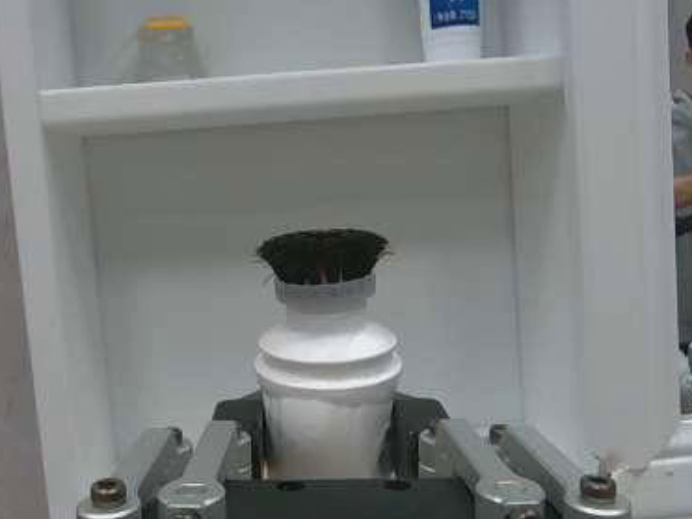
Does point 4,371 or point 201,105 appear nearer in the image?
point 201,105

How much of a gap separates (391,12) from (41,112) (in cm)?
19.4

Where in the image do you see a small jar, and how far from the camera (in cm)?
[168, 51], 36.0 cm

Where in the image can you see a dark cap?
(324,257)

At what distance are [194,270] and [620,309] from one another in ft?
0.720

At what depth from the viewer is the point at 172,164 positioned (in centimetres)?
39.8

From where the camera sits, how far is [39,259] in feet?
1.027

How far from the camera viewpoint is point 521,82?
0.344 m

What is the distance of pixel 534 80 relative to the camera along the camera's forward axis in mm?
344

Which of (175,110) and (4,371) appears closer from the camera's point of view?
(175,110)

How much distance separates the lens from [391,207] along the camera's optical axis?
422 millimetres

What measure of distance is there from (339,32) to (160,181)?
127 millimetres

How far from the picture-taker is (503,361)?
437 millimetres

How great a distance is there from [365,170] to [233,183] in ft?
0.244

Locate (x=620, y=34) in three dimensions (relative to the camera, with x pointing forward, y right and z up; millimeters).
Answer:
(330, 120, 99)

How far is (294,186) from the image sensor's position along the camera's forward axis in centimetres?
41.1

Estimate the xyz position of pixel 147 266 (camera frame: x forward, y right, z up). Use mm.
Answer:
(403, -111, -4)

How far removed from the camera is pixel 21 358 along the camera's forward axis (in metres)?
0.410

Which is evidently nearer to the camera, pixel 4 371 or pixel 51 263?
pixel 51 263
